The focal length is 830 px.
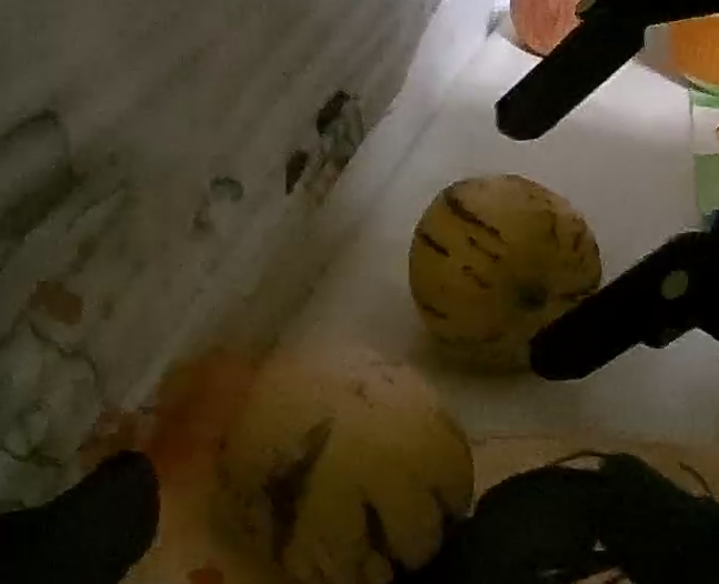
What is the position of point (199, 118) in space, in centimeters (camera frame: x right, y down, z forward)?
(-2.9, -3.1, 14.4)

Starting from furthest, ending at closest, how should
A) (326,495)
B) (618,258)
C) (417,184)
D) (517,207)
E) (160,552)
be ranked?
(417,184)
(618,258)
(517,207)
(160,552)
(326,495)

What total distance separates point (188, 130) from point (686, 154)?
26.2 cm

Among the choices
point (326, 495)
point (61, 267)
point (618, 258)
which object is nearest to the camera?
point (61, 267)

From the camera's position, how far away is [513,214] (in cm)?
20.5

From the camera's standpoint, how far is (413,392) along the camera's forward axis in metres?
0.157

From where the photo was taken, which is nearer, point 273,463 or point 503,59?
point 273,463

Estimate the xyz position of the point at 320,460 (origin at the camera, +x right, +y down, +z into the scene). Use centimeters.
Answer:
(-0.7, 3.0, 14.5)

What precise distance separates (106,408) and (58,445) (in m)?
0.016

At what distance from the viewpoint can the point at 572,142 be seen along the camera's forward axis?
0.351 m

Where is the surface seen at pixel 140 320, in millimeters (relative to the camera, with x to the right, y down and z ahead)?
(-37, 5, 138)

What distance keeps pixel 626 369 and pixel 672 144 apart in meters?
0.166

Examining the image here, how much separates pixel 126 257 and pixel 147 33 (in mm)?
35

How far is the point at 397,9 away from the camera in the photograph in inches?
9.01

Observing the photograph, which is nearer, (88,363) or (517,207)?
(88,363)

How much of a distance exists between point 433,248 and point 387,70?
5.7 centimetres

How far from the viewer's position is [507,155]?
338mm

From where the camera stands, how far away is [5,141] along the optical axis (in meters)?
0.094

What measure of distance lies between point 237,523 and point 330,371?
3.5cm

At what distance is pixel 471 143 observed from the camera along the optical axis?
34.9 centimetres

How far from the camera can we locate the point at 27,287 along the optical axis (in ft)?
0.342

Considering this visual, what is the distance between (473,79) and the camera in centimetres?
41.3

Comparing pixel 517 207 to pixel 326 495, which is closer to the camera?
pixel 326 495
